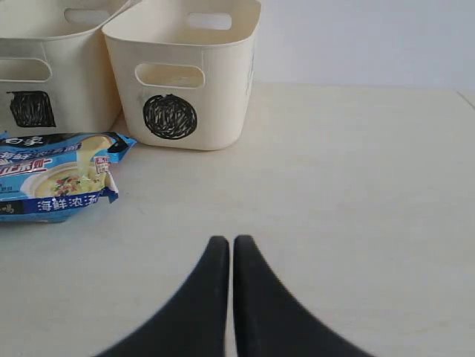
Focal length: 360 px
> Relative to the gripper, where exactly is the circle bin at 216,82: left/right, above/below, ahead/behind (cm)?
1.9 centimetres to the left, 1.3 centimetres up, 31.6 centimetres forward
> alignment move for the square bin at 44,82 (cm)?
21.2 centimetres to the left, 1.1 centimetres up
> gripper to the blue packet: go left or go right?
Left
> Estimate the camera's range to the square bin at 44,82. In cm, please.
~41.6 centimetres
